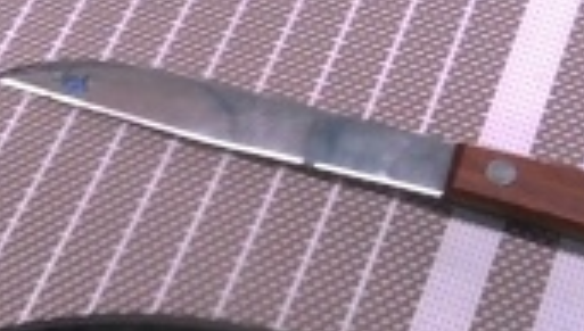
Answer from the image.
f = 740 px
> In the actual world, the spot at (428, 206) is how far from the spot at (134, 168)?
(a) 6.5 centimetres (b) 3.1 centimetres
a
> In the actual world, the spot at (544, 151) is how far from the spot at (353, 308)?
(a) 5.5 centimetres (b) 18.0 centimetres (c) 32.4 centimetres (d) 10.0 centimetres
a
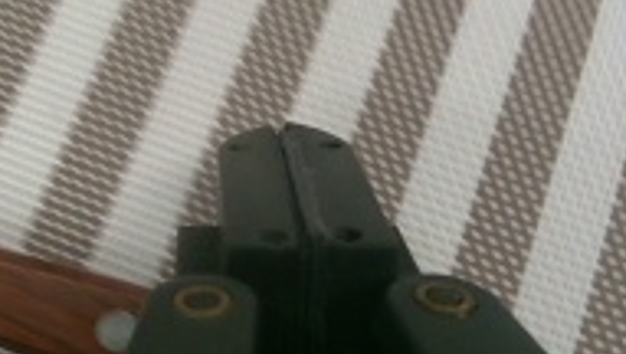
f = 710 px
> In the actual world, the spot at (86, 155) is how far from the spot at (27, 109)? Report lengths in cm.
1.3 centimetres
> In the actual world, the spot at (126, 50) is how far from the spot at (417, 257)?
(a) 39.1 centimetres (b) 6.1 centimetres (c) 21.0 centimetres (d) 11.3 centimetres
b
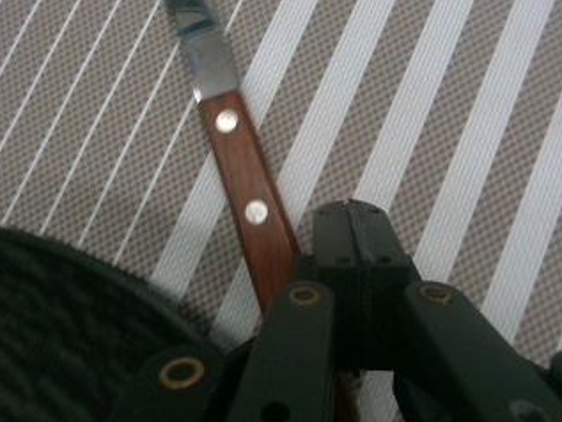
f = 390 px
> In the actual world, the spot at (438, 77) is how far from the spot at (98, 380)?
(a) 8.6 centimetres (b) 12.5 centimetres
b
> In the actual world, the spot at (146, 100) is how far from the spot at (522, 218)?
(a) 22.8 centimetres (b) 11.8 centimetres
b
